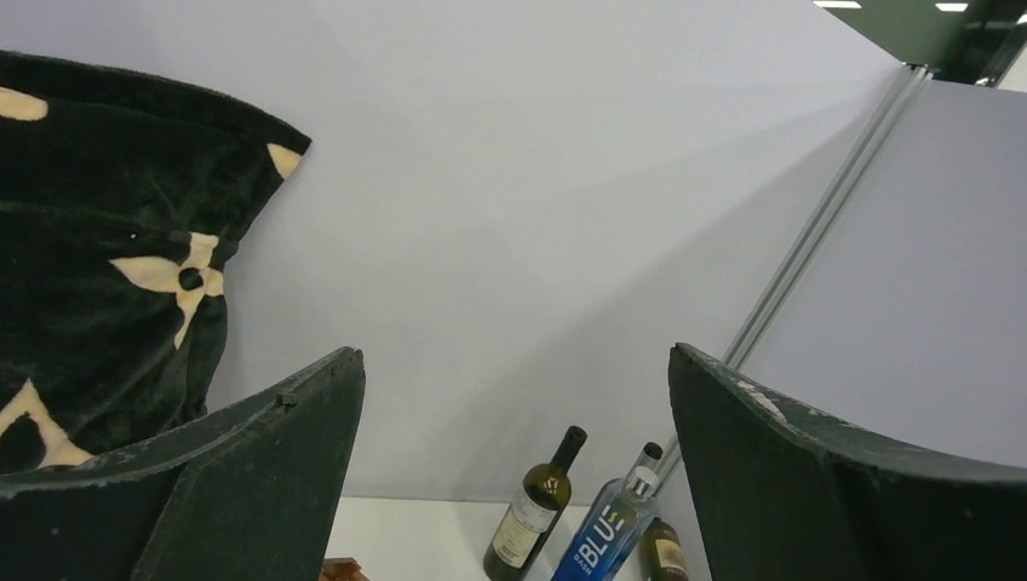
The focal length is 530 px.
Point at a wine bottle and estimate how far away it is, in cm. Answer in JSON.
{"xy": [533, 513], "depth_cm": 75.4}
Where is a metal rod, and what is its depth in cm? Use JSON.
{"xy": [911, 81], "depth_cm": 79.8}
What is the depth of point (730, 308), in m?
0.943
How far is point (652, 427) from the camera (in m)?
1.030
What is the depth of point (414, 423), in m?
0.845
